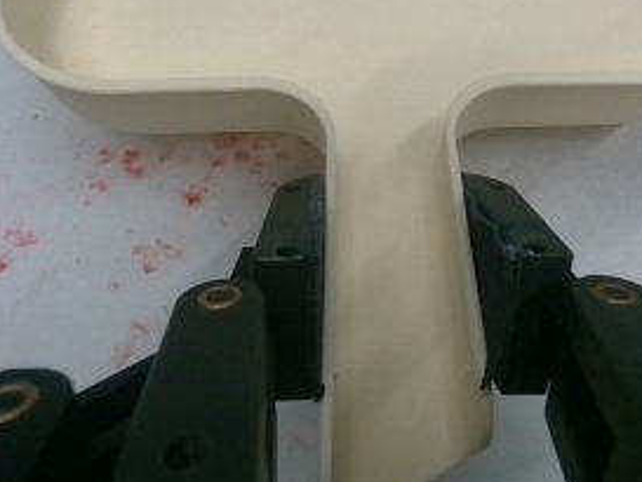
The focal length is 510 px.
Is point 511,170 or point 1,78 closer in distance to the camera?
point 511,170

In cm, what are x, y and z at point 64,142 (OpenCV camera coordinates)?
(-6.9, -2.7, 14.6)

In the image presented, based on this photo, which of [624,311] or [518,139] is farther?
[518,139]

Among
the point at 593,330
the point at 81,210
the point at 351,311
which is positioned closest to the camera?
the point at 593,330

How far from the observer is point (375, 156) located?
0.11 m

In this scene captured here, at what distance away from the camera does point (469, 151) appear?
135 millimetres

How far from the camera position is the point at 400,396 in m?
0.09

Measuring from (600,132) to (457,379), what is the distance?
88 millimetres

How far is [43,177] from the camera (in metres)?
0.14

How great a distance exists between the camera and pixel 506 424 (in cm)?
11.5

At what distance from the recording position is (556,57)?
11.9cm

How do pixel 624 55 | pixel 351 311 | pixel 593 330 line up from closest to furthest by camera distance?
pixel 593 330 → pixel 351 311 → pixel 624 55

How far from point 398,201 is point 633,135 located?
7.8 centimetres

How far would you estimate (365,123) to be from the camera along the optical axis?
113 mm

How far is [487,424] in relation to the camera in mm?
81

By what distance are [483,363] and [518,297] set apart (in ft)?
0.05

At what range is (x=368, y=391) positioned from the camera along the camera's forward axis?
0.295ft

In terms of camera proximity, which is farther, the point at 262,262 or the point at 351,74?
the point at 351,74

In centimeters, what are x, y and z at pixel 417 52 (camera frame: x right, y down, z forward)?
(2.3, -4.5, 12.1)

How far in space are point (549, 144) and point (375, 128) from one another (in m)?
0.05

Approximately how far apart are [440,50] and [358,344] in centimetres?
7.4

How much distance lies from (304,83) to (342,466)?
0.08 meters

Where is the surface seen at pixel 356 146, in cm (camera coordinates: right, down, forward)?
(0.8, -2.0, 11.0)
